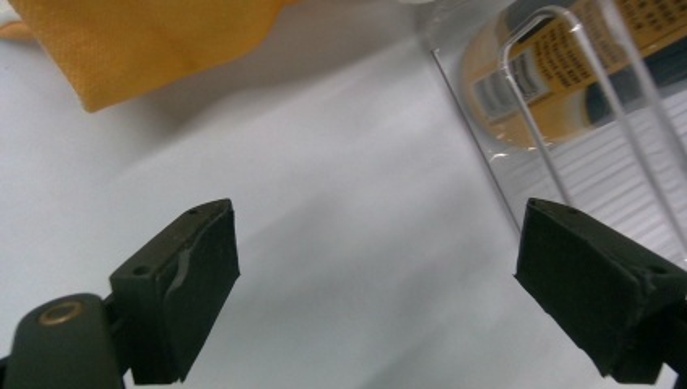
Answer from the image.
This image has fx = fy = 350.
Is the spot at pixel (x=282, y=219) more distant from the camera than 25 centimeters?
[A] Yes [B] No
[B] No
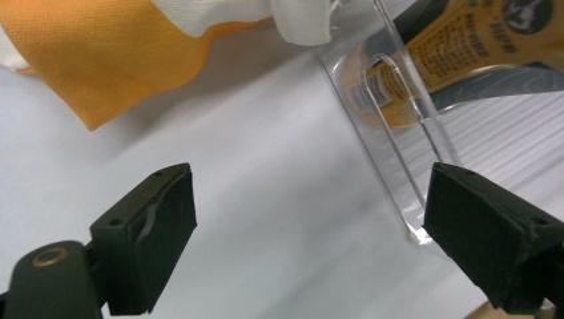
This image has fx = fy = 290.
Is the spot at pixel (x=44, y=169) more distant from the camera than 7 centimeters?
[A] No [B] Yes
[B] Yes
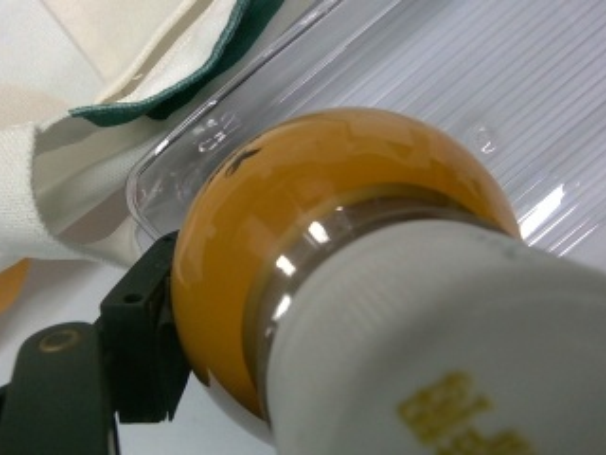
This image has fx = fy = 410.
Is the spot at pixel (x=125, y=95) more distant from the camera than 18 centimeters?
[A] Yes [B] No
[B] No
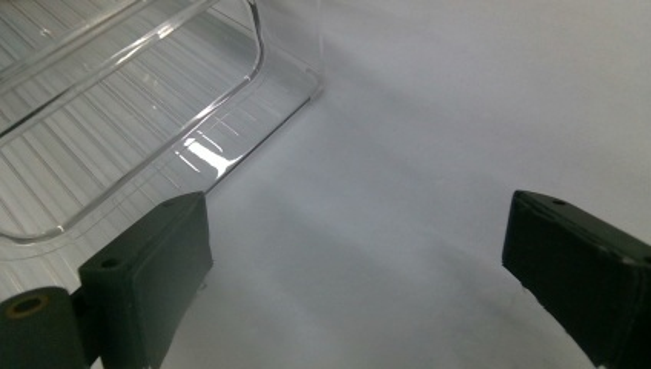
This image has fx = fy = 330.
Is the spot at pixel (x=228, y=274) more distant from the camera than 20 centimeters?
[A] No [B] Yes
[A] No
